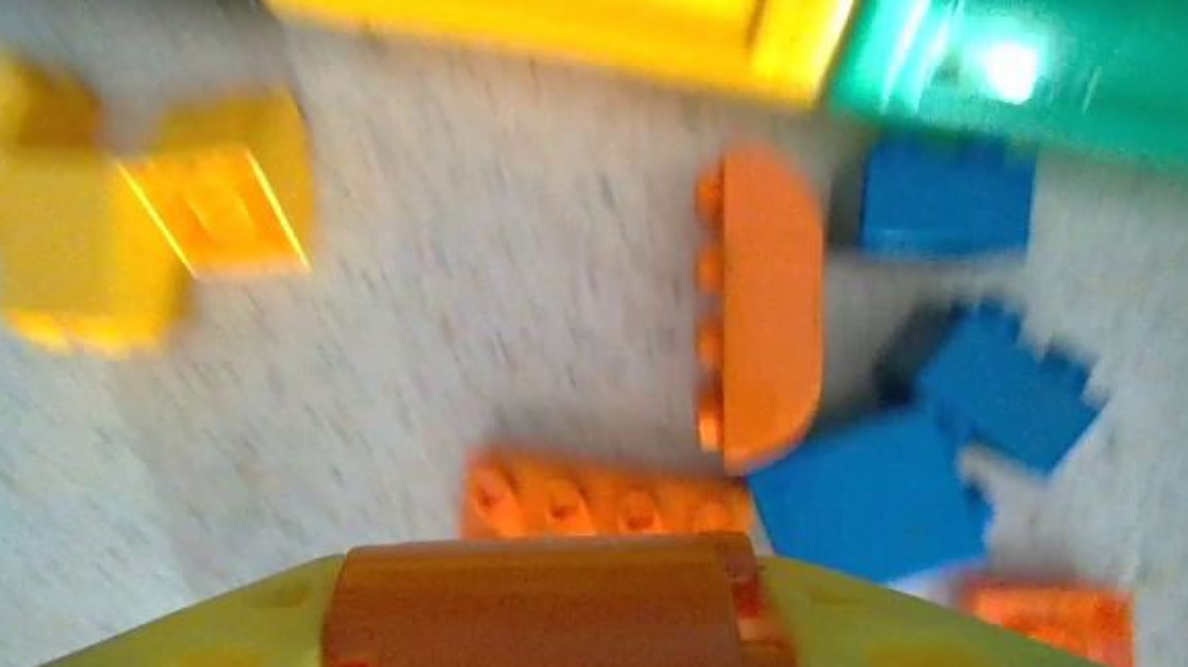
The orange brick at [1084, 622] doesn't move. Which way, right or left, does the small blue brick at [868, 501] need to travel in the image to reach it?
Right.
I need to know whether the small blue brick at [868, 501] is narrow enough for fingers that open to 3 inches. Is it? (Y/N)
Y.
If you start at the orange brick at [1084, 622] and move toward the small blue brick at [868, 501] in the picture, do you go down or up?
Up.
